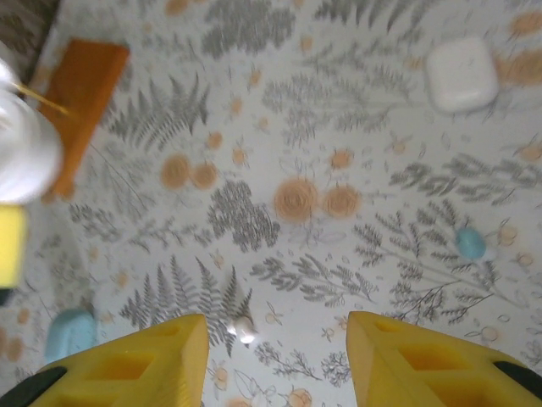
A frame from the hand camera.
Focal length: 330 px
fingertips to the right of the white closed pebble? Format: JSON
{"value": false}
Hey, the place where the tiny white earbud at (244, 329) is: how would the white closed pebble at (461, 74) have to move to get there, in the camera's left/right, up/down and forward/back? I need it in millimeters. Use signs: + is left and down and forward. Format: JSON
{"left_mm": 165, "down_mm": 202, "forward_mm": 31}
